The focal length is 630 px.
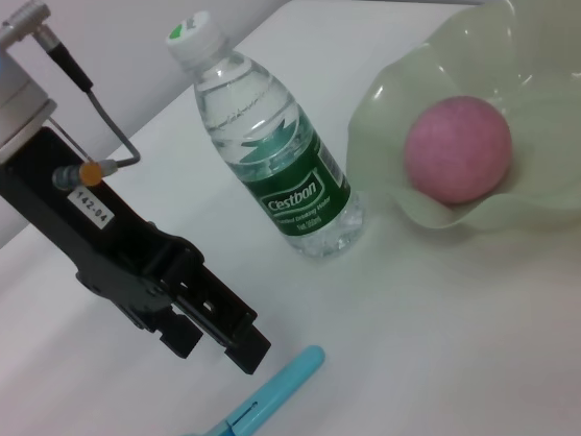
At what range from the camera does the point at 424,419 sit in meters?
0.32

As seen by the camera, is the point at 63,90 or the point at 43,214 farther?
the point at 63,90

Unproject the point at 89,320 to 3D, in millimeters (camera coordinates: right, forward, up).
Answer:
(-171, 541, -87)

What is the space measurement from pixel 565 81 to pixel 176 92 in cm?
53.2

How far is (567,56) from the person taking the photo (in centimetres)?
42.2

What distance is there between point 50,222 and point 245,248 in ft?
0.71

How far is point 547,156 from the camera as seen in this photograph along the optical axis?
39.3 centimetres

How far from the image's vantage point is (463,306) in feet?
1.15

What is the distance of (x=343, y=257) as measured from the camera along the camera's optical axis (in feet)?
1.41

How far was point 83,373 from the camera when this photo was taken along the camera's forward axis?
0.49 metres

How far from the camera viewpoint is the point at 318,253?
0.43 metres

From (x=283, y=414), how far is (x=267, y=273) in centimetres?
12.1

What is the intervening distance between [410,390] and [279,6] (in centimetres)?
65.3

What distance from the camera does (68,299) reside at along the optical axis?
586 millimetres

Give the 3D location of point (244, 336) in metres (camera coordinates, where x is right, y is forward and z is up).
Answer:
(-0.023, 0.321, -0.060)

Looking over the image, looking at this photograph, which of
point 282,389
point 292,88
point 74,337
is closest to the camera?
point 282,389

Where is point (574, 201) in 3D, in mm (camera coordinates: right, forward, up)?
(159, 357, 9)

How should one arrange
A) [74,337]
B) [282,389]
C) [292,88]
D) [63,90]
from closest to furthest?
[282,389], [74,337], [292,88], [63,90]

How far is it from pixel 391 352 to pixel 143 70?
1.871ft

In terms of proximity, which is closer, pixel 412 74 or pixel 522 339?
pixel 522 339

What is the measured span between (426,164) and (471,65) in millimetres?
120

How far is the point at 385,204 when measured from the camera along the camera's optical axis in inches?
17.52

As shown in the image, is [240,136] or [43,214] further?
[240,136]
